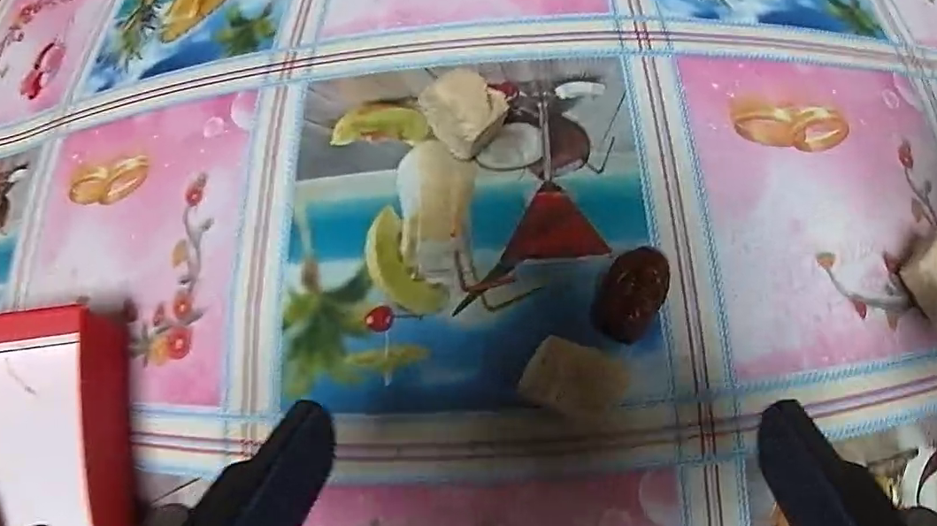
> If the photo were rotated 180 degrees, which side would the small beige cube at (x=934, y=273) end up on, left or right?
left
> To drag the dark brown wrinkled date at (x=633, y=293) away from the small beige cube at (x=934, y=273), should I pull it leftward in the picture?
yes
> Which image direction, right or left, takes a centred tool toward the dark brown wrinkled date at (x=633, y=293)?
right
